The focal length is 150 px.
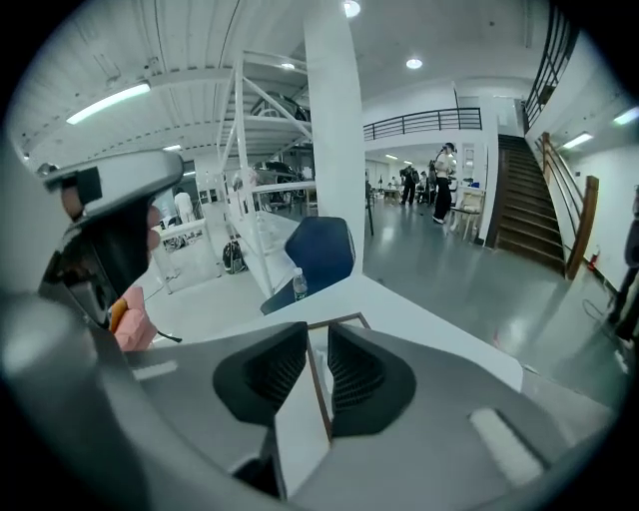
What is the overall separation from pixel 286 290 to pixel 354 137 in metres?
1.007

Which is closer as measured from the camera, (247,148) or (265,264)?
(265,264)

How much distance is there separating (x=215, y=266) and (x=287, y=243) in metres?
1.876

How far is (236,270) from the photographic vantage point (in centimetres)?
185.4

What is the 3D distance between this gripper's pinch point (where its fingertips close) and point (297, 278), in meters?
0.584

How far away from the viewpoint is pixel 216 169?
3939 millimetres

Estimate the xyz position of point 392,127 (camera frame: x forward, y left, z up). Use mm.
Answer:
(4457, -2682, 4670)

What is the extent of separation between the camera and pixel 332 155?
0.761 m

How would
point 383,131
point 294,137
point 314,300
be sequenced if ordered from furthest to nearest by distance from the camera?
point 383,131 > point 294,137 > point 314,300

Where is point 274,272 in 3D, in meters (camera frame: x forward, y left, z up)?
(1.048, 0.343, -0.161)

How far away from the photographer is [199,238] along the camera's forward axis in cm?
365.8

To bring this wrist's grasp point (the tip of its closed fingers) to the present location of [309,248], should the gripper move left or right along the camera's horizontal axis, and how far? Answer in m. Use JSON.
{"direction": "left", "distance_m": 0.068}

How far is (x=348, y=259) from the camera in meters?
0.784

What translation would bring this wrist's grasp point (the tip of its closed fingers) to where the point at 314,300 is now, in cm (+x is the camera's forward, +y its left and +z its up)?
(35.5, 1.8, -10.6)

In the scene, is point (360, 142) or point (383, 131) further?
point (383, 131)

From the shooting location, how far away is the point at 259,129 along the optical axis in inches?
31.89

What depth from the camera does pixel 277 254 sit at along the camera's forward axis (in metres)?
1.018

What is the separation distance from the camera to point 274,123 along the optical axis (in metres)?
0.748

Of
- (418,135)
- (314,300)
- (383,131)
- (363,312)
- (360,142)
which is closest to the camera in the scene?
(363,312)

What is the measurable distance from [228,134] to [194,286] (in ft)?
6.767

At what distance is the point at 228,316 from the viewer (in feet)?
3.999

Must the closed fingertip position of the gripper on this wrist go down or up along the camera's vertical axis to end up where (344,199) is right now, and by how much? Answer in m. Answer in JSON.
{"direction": "up", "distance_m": 0.362}

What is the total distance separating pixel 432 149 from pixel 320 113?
19.699ft

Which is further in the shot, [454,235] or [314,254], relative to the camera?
[454,235]

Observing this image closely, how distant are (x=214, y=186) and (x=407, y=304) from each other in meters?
5.733

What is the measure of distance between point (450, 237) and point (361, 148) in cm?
219.0

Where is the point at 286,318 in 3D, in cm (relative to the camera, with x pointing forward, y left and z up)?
(39.9, 10.1, -19.4)
